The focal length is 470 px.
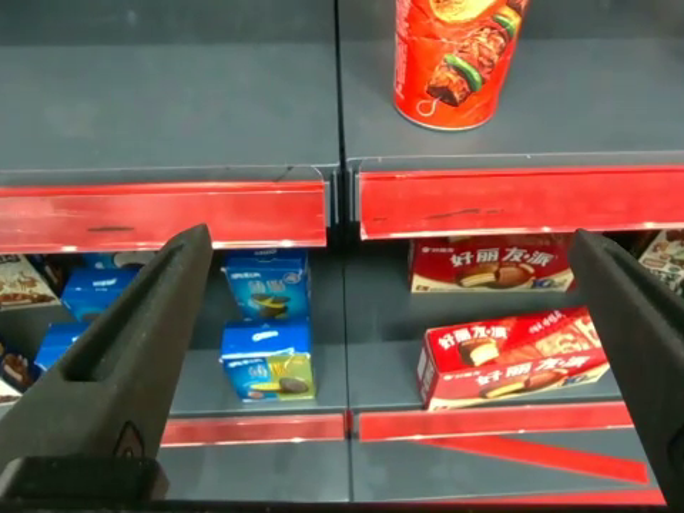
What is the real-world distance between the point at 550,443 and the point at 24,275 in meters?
0.857

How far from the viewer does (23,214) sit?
27.3 centimetres

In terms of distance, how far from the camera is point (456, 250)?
0.636 m

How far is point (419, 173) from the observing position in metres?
0.266

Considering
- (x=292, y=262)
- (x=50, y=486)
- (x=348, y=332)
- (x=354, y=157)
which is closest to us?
(x=50, y=486)

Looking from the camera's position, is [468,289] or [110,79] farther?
[468,289]

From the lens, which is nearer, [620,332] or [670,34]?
[620,332]

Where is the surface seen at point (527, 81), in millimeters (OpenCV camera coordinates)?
(129, -121, 316)

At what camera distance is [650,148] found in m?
0.272

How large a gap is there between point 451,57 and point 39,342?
0.662 m

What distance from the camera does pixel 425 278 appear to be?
68.7 cm

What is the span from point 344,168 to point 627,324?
0.199 metres

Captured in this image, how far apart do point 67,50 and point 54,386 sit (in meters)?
0.364

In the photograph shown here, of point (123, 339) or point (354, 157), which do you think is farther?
point (354, 157)

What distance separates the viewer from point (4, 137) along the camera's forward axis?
0.961 ft

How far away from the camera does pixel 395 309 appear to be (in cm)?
69.8

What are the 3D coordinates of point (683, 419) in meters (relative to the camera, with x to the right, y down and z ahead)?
(0.060, 0.029, 0.078)

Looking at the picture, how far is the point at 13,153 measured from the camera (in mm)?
284

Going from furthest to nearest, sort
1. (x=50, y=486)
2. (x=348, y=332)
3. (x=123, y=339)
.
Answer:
(x=348, y=332)
(x=123, y=339)
(x=50, y=486)

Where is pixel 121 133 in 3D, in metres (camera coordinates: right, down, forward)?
(-0.136, -0.077, 0.293)

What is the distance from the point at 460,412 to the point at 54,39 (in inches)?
23.11

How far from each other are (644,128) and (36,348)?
73.6 centimetres

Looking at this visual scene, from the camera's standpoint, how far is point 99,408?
7.4cm
